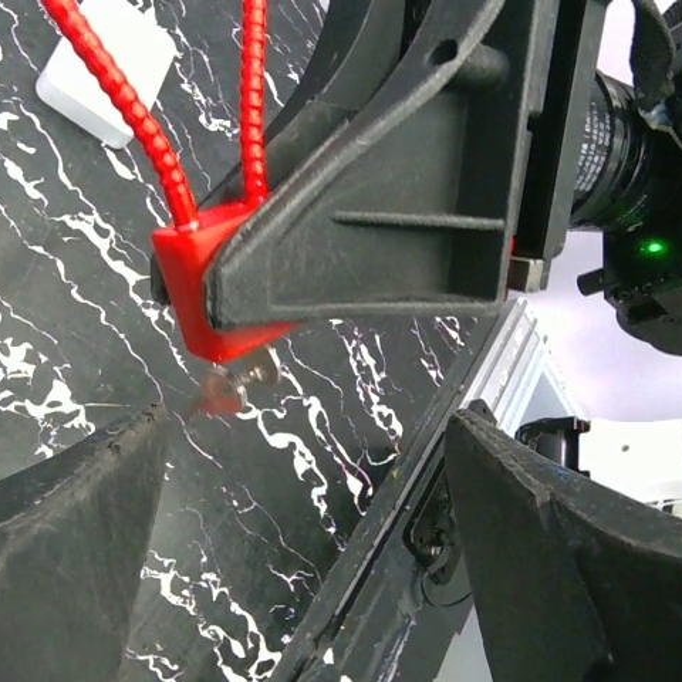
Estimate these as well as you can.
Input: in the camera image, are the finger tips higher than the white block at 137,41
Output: Nope
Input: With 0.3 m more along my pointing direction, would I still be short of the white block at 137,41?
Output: Yep
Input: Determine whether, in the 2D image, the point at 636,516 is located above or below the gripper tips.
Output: Below
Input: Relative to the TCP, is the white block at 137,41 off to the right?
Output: Nope
